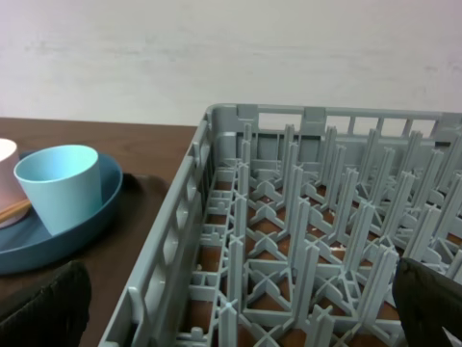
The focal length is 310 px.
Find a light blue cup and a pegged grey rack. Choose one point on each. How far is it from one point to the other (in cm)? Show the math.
Light blue cup: at (55, 192), depth ≈ 28.6 cm
Pegged grey rack: at (300, 234), depth ≈ 27.2 cm
Gap across the image ≈ 22.5 cm
Depth gap = 28.6 - 27.2 = 1.4 cm
Straight-line distance = √(gap across the image² + depth gap²) = √(22.5² + 1.4²) = 22.5 cm
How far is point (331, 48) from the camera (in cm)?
52.2
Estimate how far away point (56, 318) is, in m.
0.080
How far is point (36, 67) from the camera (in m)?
0.592
